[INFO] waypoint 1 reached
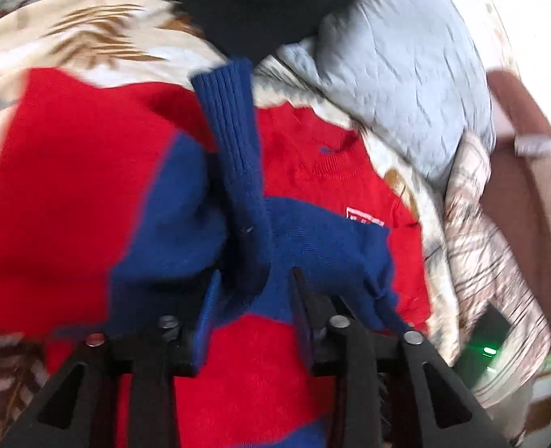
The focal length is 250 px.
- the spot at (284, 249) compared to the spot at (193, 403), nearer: the spot at (193, 403)
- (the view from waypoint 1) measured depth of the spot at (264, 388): 0.14 metres
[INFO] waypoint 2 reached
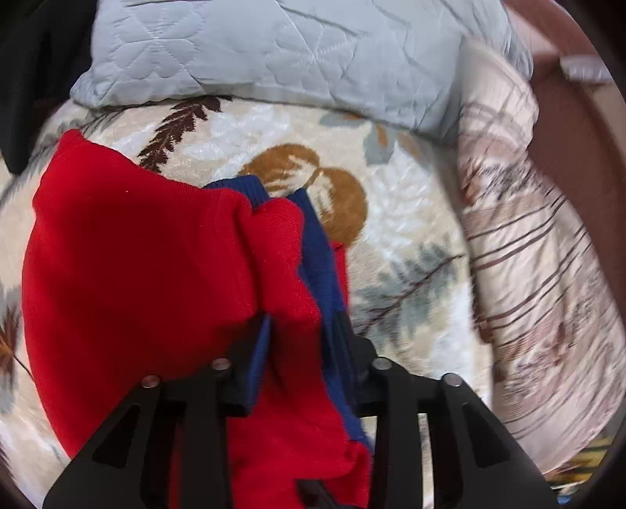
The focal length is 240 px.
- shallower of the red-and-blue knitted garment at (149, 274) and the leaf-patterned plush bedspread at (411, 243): the red-and-blue knitted garment
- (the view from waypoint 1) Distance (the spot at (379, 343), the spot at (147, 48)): 0.29 metres
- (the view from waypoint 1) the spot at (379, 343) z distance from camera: 0.08 metres
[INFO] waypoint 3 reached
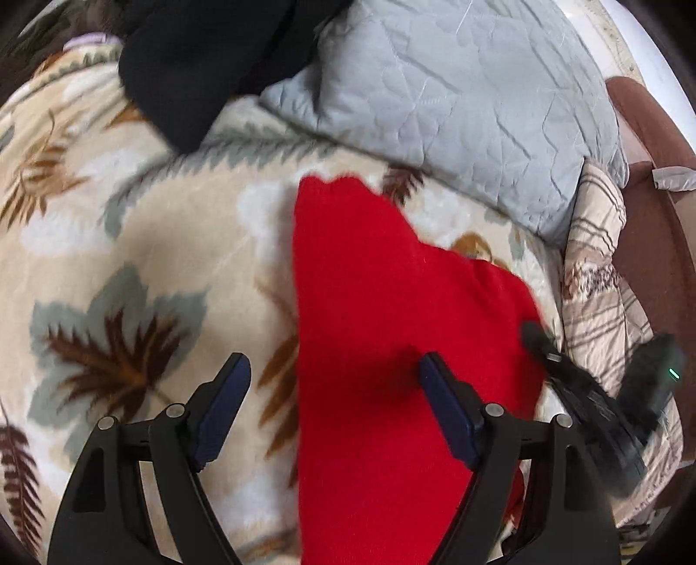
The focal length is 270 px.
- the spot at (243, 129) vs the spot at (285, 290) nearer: the spot at (285, 290)
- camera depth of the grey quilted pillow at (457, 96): 0.19 metres
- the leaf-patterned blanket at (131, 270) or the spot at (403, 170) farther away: the spot at (403, 170)
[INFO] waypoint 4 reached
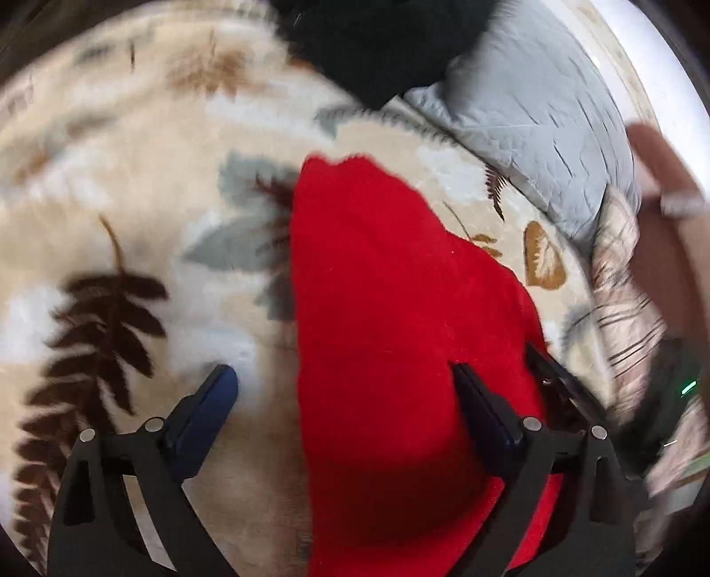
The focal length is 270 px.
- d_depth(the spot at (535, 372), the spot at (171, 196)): 0.02 metres
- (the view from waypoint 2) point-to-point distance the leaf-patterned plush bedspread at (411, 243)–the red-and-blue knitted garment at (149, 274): 0.22 metres
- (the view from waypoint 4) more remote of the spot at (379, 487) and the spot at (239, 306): the spot at (239, 306)
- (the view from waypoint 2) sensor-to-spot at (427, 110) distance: 0.23 metres
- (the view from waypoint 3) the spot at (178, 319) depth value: 0.15 metres
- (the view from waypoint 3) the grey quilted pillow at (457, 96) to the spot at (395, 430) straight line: 0.28 metres
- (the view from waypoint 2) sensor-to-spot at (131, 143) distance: 0.16 metres
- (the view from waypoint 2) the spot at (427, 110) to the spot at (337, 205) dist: 0.19 metres
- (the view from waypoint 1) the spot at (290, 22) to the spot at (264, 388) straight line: 0.35 metres
